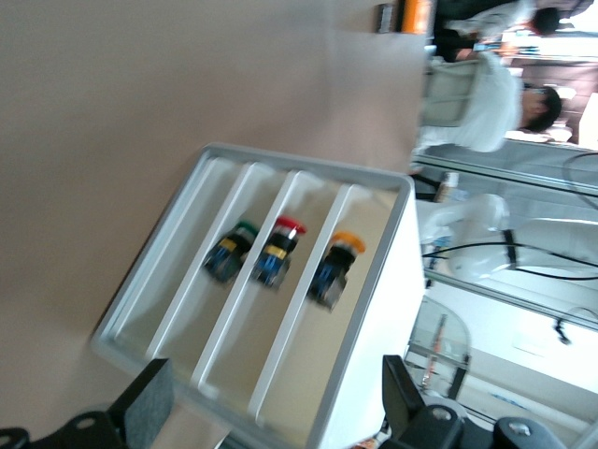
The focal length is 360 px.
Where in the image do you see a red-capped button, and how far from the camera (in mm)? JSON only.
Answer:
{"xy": [277, 248], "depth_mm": 384}

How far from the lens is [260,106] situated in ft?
1.88

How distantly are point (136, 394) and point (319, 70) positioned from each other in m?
0.69

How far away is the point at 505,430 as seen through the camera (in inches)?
3.76

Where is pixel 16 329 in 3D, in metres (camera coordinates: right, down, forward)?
(-0.274, 0.097, 0.345)

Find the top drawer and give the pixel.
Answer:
(360, 280)

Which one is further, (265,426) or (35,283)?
(35,283)

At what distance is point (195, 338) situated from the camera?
0.40m

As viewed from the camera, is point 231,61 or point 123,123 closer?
point 123,123

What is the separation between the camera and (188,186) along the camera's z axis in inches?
18.55

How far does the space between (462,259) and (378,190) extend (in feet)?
1.72

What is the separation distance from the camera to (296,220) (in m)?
0.41

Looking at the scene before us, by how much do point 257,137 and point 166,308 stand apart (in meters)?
0.30

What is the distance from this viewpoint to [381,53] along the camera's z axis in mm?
941

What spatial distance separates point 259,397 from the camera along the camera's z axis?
0.32m

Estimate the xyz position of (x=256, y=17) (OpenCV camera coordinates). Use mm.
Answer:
(-65, -302, 514)

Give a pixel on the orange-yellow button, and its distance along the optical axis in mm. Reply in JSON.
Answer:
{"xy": [335, 266], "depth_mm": 365}

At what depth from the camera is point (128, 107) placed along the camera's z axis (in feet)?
1.26

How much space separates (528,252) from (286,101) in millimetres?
586
